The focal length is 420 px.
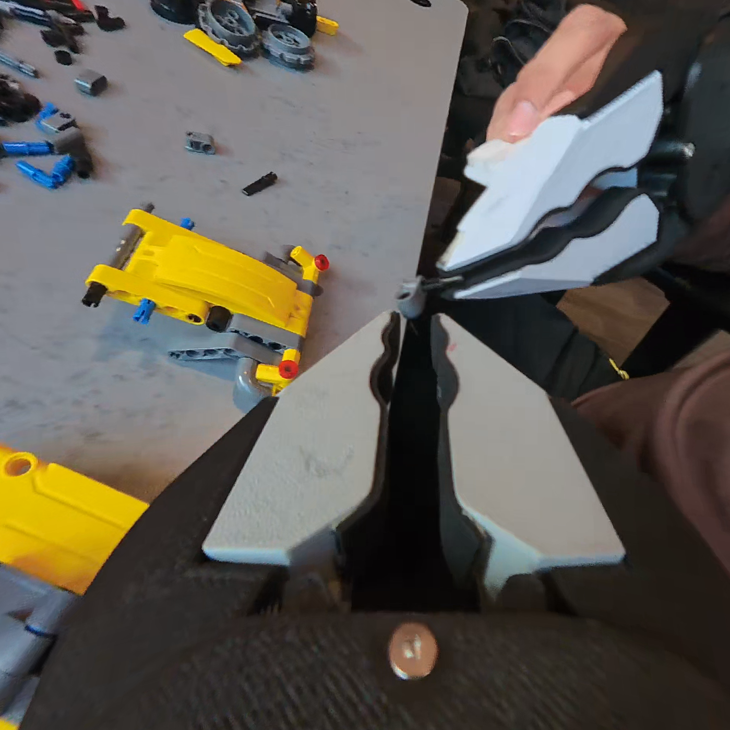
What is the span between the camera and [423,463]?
0.660ft

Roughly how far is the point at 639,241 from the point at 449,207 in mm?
1060

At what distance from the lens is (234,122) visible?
277mm

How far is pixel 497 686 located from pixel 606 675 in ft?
0.041

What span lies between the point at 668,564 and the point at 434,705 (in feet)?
0.132

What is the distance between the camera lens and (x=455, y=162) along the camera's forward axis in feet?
3.290

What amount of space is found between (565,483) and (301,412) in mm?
55

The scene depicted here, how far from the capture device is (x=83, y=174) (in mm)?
222

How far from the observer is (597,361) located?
37.4 cm

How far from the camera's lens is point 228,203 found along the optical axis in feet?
0.792

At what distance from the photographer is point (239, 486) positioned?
3.09 inches

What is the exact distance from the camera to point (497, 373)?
0.099 metres

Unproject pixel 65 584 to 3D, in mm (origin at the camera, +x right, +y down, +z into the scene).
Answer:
(-73, 55, 118)

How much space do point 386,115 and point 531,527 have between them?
35.1 centimetres

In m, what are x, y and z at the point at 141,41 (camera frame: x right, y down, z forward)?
(-0.142, -0.212, 0.291)

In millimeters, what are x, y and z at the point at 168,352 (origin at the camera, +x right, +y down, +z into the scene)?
(-78, -6, 184)

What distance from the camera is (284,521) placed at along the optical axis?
0.071 meters

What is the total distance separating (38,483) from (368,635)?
0.115m
